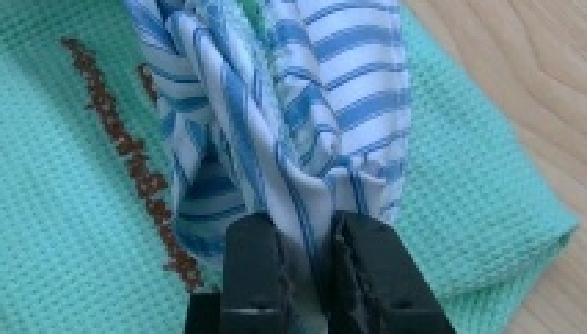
How far back from the lens is the striped cloth at 293,70? Report lengths in centimetres. Answer: 9.9cm.
Tell which is farther away: the spot at pixel 365,59 or the green cloth at 4,169. Answer: The green cloth at 4,169.
Which one is farther, camera-wise: the spot at pixel 582,40 or the spot at pixel 128,178? Answer: The spot at pixel 582,40.
